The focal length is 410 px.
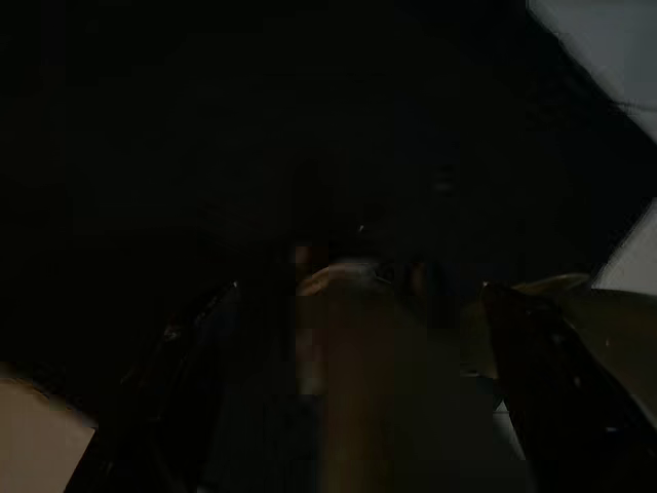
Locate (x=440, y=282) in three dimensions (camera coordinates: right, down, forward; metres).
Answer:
(0.184, 0.057, 0.678)

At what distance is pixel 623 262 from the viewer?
0.808 meters

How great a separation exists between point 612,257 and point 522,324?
0.862 m

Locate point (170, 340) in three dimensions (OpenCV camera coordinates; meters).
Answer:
(-0.031, 0.018, 0.079)

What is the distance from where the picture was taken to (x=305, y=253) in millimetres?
618

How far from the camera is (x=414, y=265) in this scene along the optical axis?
66.4cm

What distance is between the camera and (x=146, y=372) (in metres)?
0.072

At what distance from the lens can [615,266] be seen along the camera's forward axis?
0.792m

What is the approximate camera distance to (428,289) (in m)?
0.652

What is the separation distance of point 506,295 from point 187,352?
0.244 feet

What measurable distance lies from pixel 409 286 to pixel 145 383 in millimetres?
596

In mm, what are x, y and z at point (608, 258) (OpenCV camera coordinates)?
(539, 20, 787)

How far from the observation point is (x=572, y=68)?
72.4cm

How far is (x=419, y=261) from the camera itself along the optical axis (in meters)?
0.663

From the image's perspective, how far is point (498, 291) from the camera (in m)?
0.103
